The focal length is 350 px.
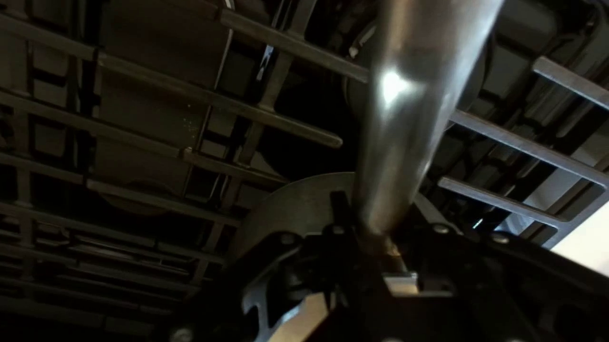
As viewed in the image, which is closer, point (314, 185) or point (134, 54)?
point (314, 185)

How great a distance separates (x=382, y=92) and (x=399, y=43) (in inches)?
0.64

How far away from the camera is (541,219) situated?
30.9cm

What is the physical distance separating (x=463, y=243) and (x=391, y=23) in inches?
2.98

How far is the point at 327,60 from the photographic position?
0.218 m

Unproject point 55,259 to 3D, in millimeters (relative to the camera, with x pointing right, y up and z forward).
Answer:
(-226, -78, 315)

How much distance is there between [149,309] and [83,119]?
0.730 ft

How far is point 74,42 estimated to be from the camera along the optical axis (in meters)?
0.204

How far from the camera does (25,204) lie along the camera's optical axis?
280mm

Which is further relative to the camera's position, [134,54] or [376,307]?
[134,54]

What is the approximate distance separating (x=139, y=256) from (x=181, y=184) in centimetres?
8.6

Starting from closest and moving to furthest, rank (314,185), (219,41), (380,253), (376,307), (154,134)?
(376,307), (380,253), (314,185), (219,41), (154,134)

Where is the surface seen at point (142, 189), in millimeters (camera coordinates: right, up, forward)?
(-129, -13, 275)

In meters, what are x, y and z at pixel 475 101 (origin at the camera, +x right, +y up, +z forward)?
(0.146, 0.062, 0.302)

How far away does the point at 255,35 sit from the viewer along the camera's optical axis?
0.204m

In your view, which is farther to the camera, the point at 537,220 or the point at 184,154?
the point at 537,220

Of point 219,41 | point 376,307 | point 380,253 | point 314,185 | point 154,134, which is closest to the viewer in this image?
point 376,307

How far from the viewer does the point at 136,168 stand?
29.7cm

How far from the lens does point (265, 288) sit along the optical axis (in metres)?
0.101

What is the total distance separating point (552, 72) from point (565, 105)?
0.081m

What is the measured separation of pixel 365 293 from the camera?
0.087 m

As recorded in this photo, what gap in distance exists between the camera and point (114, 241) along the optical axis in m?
0.319

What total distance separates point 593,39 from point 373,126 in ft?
0.832
